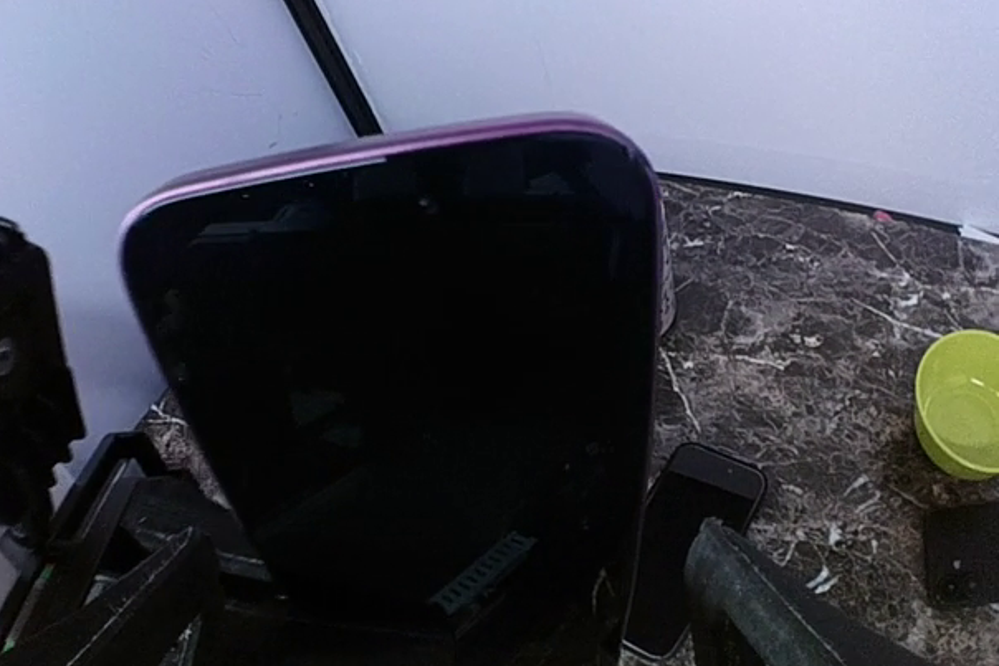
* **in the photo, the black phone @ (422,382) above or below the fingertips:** Above.
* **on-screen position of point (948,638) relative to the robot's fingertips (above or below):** Below.
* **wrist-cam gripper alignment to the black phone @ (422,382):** Left: 0 centimetres, up: 4 centimetres.
